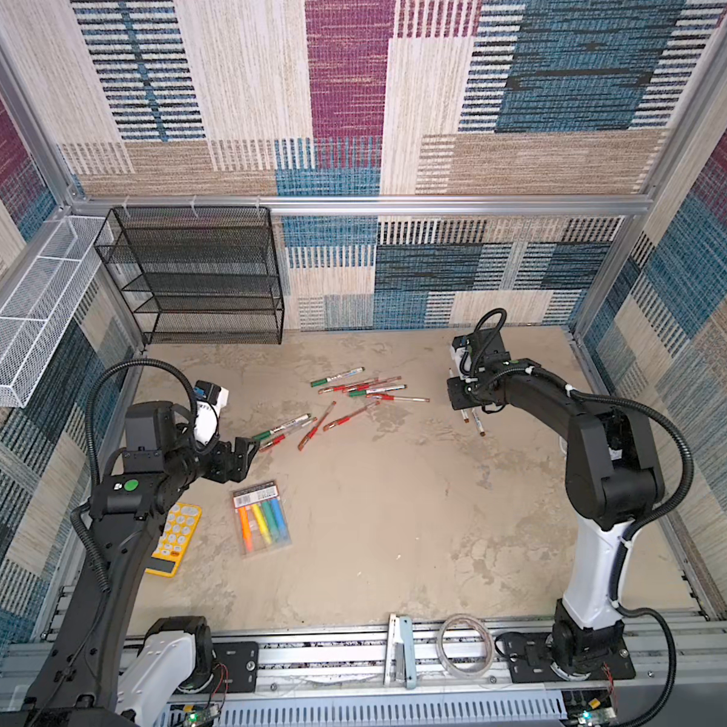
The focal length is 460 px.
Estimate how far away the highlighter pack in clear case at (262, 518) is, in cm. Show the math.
True size ≈ 9.8 cm
Opposite edges: (237, 522), (288, 513)
Size in pixels = √((288 - 237)² + (522 - 513)²) = 52 px
Depth = focal length × true size / size in pixels = 460 × 9.8 / 52 = 86.7 cm
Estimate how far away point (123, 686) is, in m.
0.511
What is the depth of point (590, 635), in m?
0.642
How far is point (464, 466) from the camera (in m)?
0.982
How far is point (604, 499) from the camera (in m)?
0.540
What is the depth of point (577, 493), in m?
0.576
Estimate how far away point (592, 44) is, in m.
0.755
